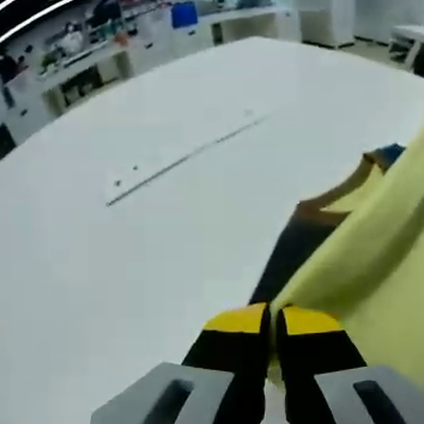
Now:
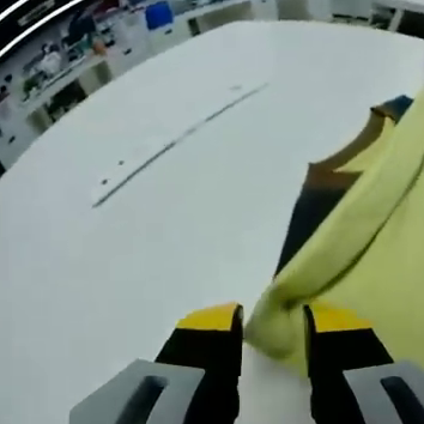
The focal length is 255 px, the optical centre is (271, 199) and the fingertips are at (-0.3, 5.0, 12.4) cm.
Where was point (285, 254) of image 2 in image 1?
[264, 281]
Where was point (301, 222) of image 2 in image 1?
[285, 252]
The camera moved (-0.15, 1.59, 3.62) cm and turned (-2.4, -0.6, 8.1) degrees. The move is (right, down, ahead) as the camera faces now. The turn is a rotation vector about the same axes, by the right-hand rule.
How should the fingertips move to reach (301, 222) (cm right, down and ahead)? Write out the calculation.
Match in image 1: (285, 252)
Lens distortion: too large to triangulate
Depth ~ 17.6 cm
Right of the camera = (x - centre x) * depth / focal length = (301 - 271) * 17.6 / 255 = 2.1 cm
Down from the camera = (y - centre y) * depth / focal length = (222 - 199) * 17.6 / 255 = 1.6 cm
Offset = (right, down, depth) - fingertips = (2.1, 1.6, 17.6) - (-0.3, 5.0, 12.4) = (2.4, -3.4, 5.2) cm
Between the fingers? no
